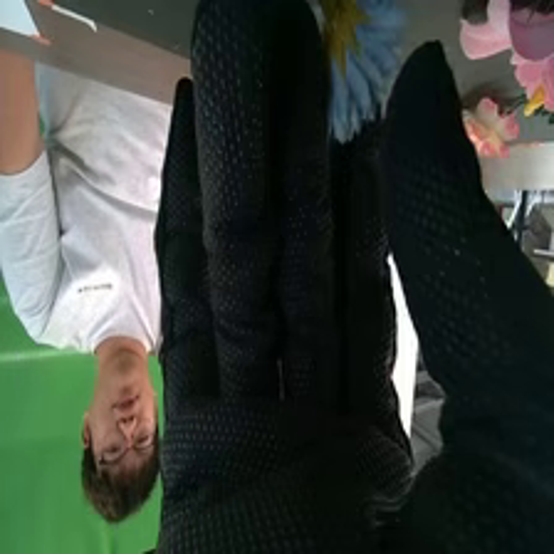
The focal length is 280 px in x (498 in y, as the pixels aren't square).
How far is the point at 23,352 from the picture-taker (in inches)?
39.80

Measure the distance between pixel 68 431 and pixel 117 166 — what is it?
810 millimetres

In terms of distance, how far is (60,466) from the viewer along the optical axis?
1.077m

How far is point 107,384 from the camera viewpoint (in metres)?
0.692

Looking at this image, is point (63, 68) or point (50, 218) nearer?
point (63, 68)

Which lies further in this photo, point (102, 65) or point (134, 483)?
point (134, 483)

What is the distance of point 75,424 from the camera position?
3.607 feet

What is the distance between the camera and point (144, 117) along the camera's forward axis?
63.0cm

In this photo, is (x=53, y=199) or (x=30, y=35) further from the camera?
(x=53, y=199)

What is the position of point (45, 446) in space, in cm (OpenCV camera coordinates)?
(-88.8, 36.7, 105.2)

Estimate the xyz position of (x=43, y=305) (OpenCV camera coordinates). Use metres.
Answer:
(-0.539, 0.039, 0.632)

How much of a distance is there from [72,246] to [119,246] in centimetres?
9.7

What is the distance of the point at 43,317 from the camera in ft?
2.078

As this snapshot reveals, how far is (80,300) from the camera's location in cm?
67.2

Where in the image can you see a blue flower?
[369,63]

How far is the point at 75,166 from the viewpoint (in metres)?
0.605

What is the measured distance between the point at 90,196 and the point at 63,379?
0.691 metres

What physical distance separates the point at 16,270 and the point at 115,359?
0.722ft
